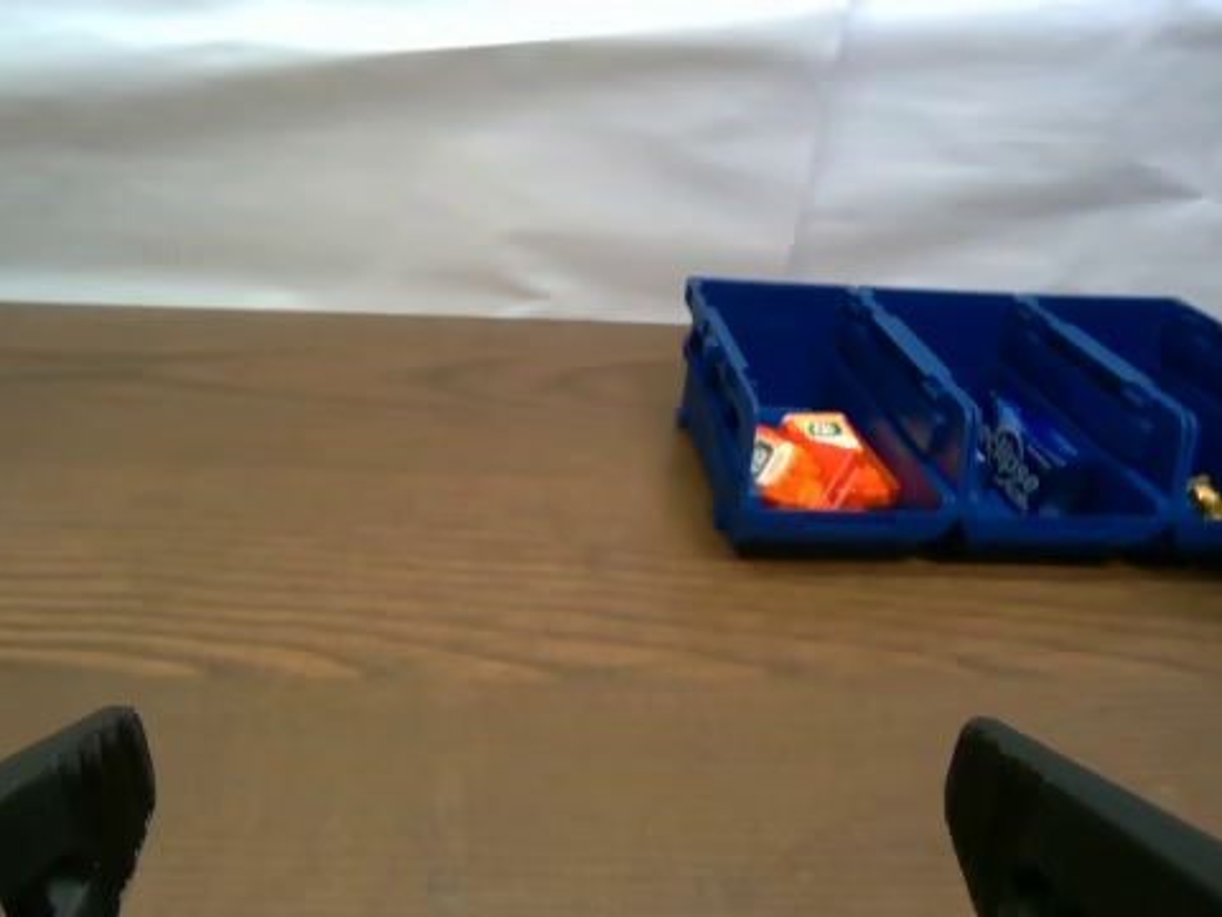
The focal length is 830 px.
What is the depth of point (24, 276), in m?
0.568
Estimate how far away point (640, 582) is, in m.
0.366
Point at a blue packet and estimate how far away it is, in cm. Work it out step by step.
Position in the image: (1034, 459)
Edges: (1003, 497), (1048, 425)
Apparent size = √((1048 - 1003)² + (497 - 425)²) = 85 px
True size ≈ 4.2 cm
Depth = focal length × true size / apparent size = 830 × 4.2 / 85 = 41.0 cm
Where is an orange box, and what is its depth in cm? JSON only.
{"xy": [823, 431], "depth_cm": 40.2}
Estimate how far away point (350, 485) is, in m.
0.415
